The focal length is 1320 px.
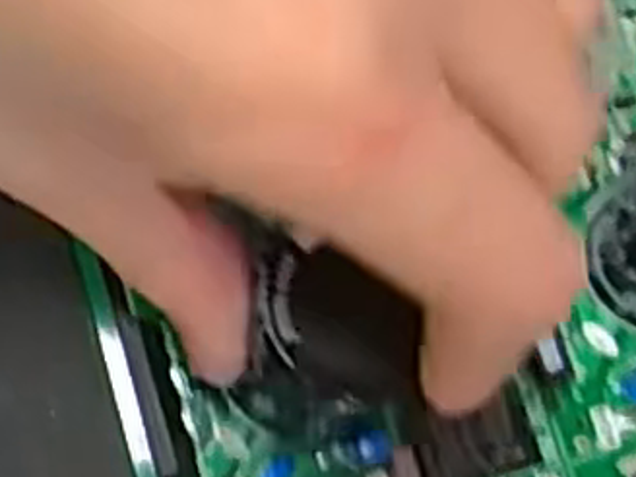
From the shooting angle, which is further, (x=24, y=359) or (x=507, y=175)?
(x=24, y=359)

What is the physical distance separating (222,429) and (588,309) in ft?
0.232

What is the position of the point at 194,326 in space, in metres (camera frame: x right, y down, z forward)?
(-0.019, 0.014, 0.203)

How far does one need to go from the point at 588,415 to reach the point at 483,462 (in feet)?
0.098

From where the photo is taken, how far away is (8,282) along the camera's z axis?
24.0 centimetres

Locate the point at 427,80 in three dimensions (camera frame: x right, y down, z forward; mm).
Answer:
(11, -17, 140)

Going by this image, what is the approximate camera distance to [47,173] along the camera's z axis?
0.554 feet

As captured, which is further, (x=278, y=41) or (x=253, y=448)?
(x=253, y=448)

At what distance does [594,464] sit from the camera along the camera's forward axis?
0.244 meters

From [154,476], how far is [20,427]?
0.085ft

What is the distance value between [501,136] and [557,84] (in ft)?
0.049

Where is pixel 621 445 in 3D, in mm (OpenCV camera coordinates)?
(54, 37, 245)

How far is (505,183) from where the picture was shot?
154mm

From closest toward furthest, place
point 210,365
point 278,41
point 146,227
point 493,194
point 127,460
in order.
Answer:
point 278,41
point 493,194
point 146,227
point 210,365
point 127,460

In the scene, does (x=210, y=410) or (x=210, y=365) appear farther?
(x=210, y=410)

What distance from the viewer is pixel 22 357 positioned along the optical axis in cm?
23.8

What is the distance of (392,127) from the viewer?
0.449 ft

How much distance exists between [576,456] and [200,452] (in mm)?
67

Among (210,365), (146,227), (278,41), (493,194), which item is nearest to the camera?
(278,41)

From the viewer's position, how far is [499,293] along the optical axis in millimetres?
158

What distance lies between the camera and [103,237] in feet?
0.607

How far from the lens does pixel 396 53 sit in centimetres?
13.4

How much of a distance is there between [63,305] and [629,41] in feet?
0.394
